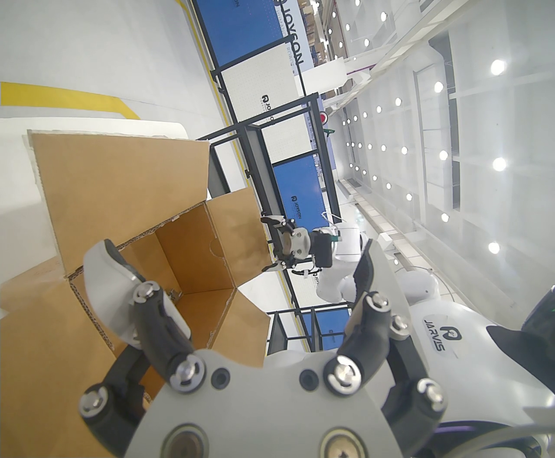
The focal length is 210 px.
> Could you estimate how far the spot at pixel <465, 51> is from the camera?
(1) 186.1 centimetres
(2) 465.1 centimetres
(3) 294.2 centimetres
3
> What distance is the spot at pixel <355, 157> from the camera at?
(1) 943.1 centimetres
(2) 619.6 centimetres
2
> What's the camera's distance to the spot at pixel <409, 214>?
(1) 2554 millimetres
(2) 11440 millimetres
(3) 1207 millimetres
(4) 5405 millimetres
4
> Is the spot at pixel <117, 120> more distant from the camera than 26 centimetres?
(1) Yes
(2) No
1
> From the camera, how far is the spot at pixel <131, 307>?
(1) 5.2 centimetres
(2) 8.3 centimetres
2
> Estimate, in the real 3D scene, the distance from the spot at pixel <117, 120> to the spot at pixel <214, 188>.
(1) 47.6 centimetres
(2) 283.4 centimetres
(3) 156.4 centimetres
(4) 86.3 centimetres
4
